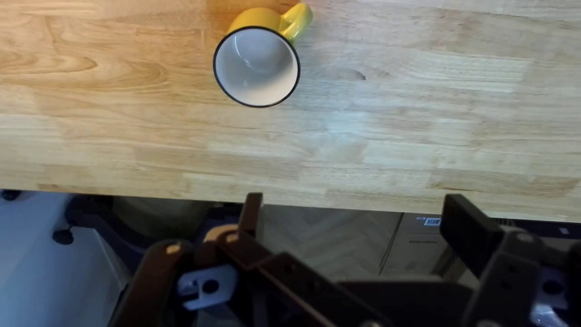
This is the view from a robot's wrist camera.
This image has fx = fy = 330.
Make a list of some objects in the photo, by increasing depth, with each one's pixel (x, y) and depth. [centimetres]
- yellow mug: [257, 63], 44.8 cm
- black office chair base: [96, 213], 143.3 cm
- cardboard box: [417, 244], 187.4 cm

